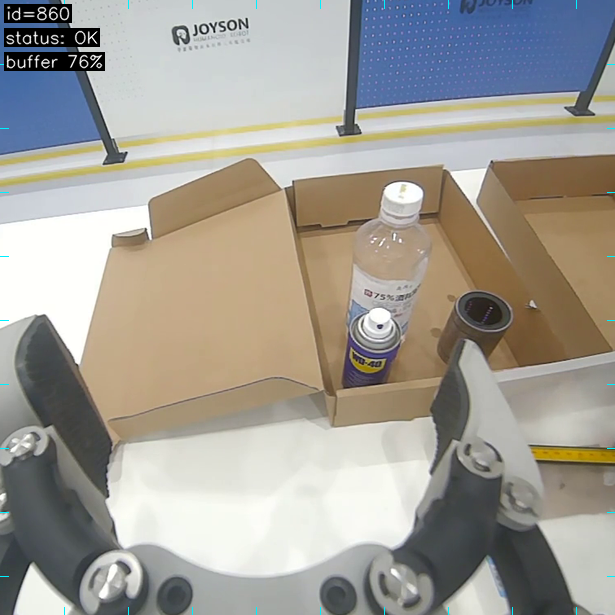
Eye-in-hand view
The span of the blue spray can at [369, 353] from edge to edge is 4.3 cm.
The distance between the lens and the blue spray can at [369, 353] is 32.3 cm.
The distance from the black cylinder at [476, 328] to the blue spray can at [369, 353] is 11.0 cm.
